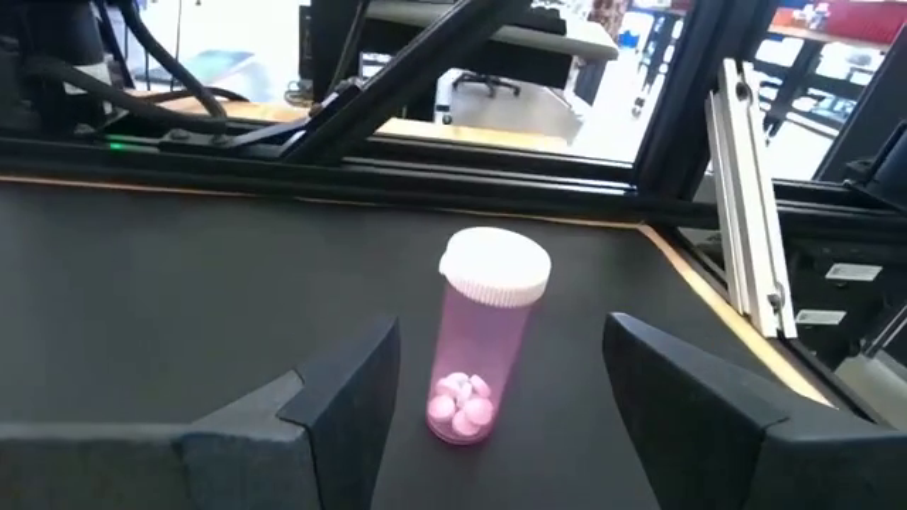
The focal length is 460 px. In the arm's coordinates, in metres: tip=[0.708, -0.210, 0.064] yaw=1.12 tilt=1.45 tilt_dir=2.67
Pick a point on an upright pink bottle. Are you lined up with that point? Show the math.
Upright pink bottle: pixel (481, 340)
Spot straight below the gripper: (499, 339)
Error right in the image ≈ -0.003 m
Error up in the image ≈ 0.006 m
Image right, in the arm's axes = (cos(yaw), sin(yaw)) = (cos(1.12), sin(1.12)) = (0.436, 0.900)
Image up, in the arm's axes = (-sin(yaw), cos(yaw)) = (-0.900, 0.436)
Move = error right · image right + error up · image up = -0.003 · (0.436, 0.900) + 0.006 · (-0.900, 0.436) = (-0.007, 0.000) m
New position = tip + move = (0.708, -0.210) + (-0.007, 0.000) = (0.701, -0.210) m
Length of the move = √((-0.007)² + 0.000²) = 0.007 m
Lined up (within 0.02 m)? 0.007 < 0.02, so yes
